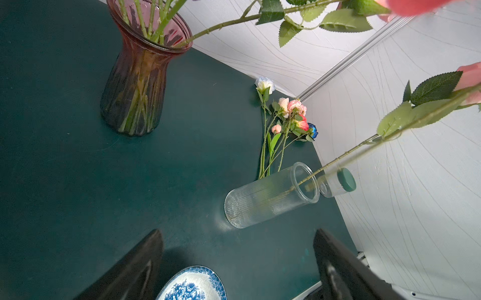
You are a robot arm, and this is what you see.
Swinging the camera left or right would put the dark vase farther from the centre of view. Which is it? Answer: right
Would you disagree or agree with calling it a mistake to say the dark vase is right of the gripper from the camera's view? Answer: agree
